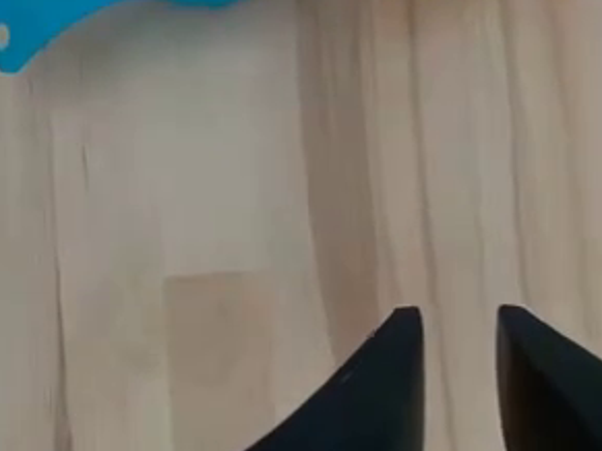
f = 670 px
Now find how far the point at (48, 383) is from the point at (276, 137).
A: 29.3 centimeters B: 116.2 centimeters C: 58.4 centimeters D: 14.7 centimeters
D
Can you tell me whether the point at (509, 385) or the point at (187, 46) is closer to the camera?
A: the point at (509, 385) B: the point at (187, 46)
A
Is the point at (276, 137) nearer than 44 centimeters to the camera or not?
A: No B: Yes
B
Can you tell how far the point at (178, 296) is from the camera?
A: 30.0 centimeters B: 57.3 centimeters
A
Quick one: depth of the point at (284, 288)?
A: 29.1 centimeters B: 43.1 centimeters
A
